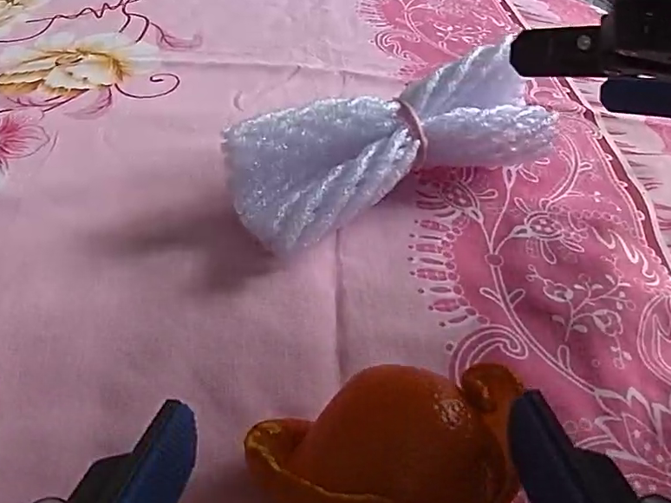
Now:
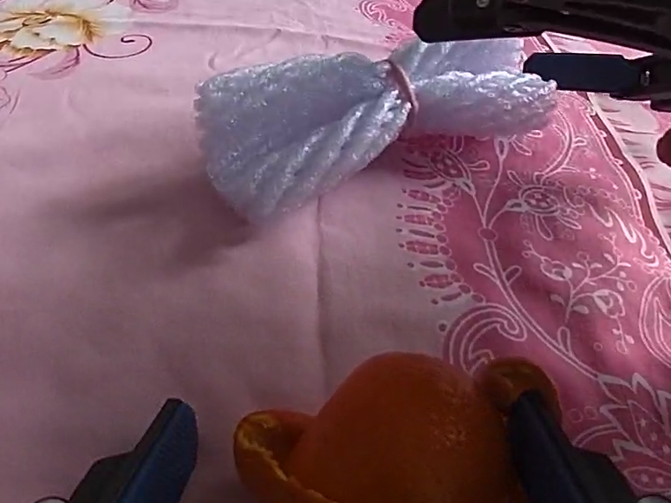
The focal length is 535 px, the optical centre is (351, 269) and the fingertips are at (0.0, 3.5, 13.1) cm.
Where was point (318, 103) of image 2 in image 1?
[334, 144]
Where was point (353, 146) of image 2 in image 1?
[367, 183]
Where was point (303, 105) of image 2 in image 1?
[321, 146]
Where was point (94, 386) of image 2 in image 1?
[133, 404]
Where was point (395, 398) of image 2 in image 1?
[383, 401]
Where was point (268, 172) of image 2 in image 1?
[289, 209]
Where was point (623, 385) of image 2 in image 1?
[618, 399]
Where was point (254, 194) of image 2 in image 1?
[277, 230]
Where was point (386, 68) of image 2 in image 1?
[396, 107]
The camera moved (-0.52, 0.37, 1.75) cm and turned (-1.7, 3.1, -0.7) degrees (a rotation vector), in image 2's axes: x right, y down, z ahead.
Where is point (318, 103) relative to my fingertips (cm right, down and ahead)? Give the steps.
In image 1: (334, 144)
Lens distortion: too large to triangulate
Estimated depth ≈ 17.0 cm
Right of the camera ≈ -1.1 cm
Down from the camera ≈ -5.5 cm
From the fingertips = (right, down, depth) − fingertips = (-1.1, -5.5, 17.0) − (0.0, 3.5, 13.1) = (-1.1, -9.0, 3.9) cm
Would closing now pinch that exact spot? no
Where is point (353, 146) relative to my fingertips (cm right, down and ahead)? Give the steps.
In image 1: (367, 183)
Lens distortion: small
Without the rotation = (367, 183) rotated by (1.7, -3.1, 0.7) degrees = (339, 167)
Shift in y = 167 − 146 = 21 px
Pixels from centre = 167 − 269 = -102 px
Depth = (focal length × move down − pixels from centre × move ahead) / shift = (535 × 0.37 − (-102) × 1.75) / 21 = (197.95 − (-178.5)) / 21 = 376.45 / 21 = 17.9 cm
Right of the camera = (x − centre x) × depth / focal length = (353 − 351) × 17.9 / 535 = 0.1 cm
Down from the camera = (y − centre y) × depth / focal length = (146 − 269) × 17.9 / 535 = -4.1 cm
From the fingertips = (right, down, depth) − fingertips = (0.1, -4.1, 17.9) − (0.0, 3.5, 13.1) = (0.1, -7.6, 4.8) cm
Would closing now pinch that exact spot? no
